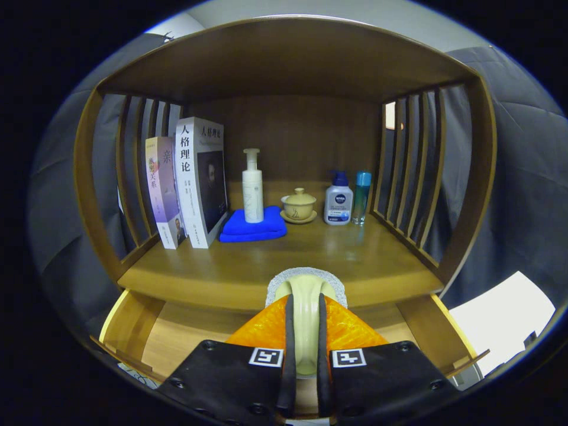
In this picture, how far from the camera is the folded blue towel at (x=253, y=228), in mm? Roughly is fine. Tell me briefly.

That's 365 millimetres.

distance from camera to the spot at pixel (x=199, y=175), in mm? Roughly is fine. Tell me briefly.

299 millimetres.

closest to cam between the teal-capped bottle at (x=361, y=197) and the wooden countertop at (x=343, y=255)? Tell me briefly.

the wooden countertop

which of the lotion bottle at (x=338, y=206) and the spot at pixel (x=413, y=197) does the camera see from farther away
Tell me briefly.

It would be the lotion bottle at (x=338, y=206).

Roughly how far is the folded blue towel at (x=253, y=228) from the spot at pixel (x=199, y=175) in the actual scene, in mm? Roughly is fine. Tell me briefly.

Looks like 150 millimetres.

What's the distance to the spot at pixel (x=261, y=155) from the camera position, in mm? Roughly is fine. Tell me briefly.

The spot at pixel (x=261, y=155) sits about 454 millimetres away.

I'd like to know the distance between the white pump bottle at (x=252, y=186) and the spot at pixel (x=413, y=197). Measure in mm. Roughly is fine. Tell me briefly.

I'd say 313 millimetres.

